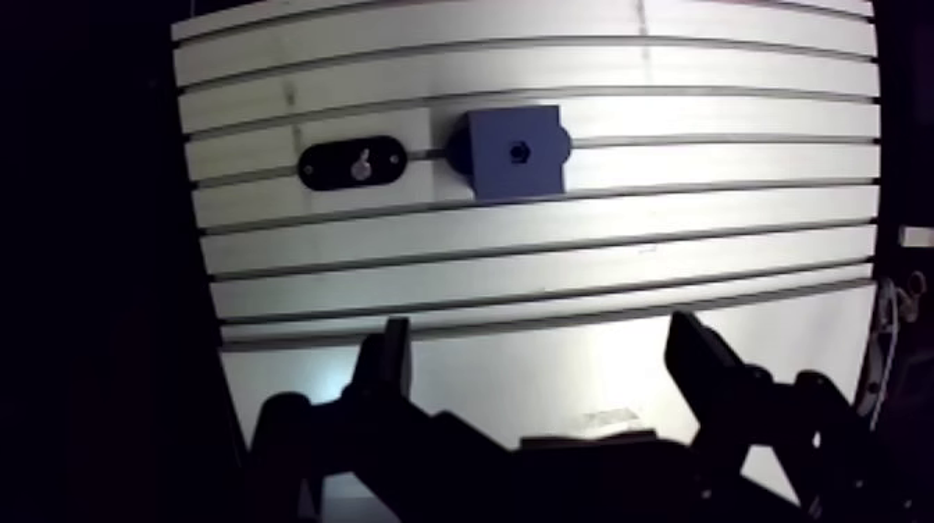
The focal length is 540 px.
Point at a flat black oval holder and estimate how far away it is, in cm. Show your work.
Position in the image: (323, 169)
Endpoints: (296, 170), (408, 156)
Apparent size = sqrt((408 - 296)^2 + (170 - 156)^2) = 113 px
True size: about 10.7 cm
Depth = focal length * true size / apparent size = 540 * 10.7 / 113 = 51.1 cm
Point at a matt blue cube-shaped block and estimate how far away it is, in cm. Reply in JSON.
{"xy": [517, 152], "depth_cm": 43.4}
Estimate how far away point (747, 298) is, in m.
0.529
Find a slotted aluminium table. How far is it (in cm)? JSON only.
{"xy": [556, 264], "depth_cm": 52.4}
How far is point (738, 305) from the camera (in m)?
0.524
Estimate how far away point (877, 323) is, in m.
0.527
